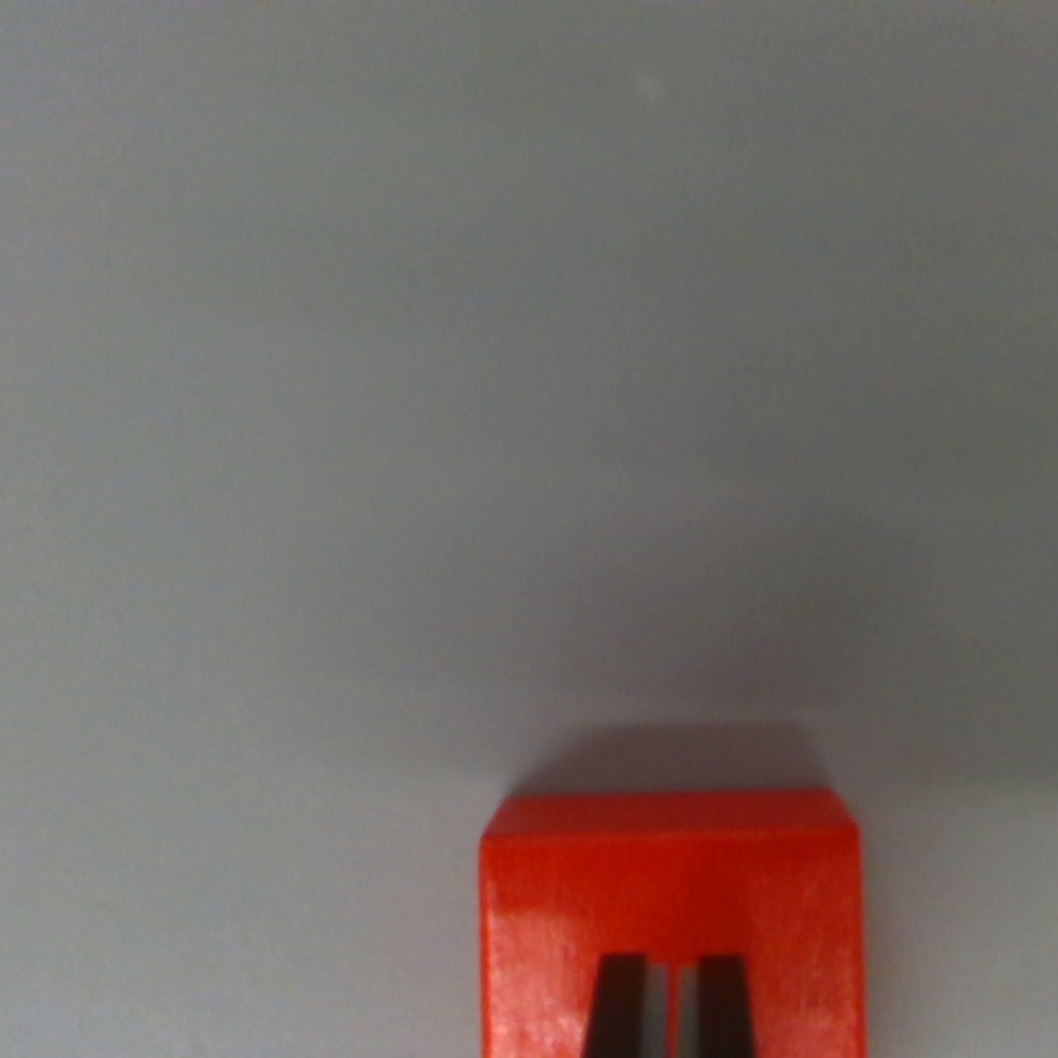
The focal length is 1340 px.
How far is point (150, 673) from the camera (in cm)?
17.4
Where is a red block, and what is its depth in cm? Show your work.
Location: (679, 880)
Edge pixels: (481, 923), (860, 923)
Size in the image = 860 − 481 = 379 px
Actual size ≈ 4.3 cm
Depth = focal length × actual size / size in the image = 1340 × 4.3 / 379 = 15.2 cm
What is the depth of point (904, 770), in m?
0.176
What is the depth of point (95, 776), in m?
0.174
